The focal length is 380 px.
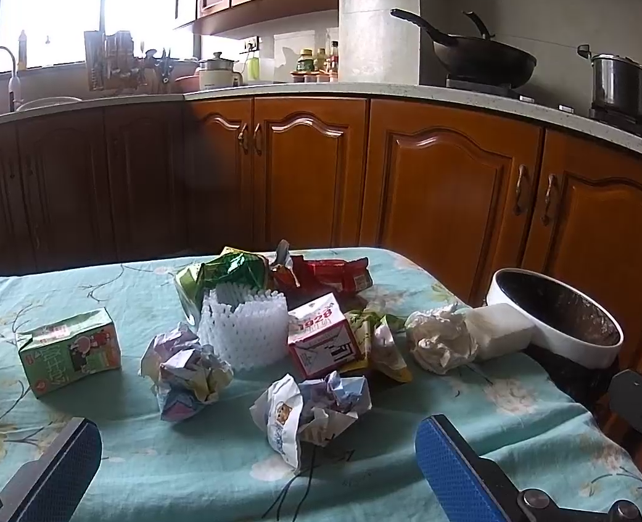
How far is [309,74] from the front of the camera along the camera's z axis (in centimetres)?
160.8

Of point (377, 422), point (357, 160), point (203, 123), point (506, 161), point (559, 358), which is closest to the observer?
point (377, 422)

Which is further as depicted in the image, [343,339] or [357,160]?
[357,160]

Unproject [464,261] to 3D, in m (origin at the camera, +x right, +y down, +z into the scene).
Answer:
(0.347, -0.005, 0.893)

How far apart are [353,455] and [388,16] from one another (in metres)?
1.386

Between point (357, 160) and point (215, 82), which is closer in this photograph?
point (357, 160)

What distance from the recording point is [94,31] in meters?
1.365

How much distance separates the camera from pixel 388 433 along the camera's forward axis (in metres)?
0.284

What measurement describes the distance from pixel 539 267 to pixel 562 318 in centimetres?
31.6

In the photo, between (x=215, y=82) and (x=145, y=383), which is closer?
(x=145, y=383)

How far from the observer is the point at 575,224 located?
0.693 metres

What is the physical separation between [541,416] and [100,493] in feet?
1.230

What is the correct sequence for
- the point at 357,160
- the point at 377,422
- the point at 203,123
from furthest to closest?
1. the point at 203,123
2. the point at 357,160
3. the point at 377,422

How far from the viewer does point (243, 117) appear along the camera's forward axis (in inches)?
48.80

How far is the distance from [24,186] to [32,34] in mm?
1017

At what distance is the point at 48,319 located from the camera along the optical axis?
0.366m

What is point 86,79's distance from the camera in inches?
56.11

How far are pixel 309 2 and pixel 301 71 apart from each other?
1.115 ft

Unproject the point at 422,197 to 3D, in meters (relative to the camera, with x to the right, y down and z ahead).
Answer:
(0.250, -0.158, 0.925)

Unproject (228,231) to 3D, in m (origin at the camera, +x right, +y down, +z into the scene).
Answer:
(-0.346, -0.116, 1.438)

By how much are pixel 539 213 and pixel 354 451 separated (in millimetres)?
700

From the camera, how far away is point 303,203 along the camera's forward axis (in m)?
1.170

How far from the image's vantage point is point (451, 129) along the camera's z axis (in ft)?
2.741
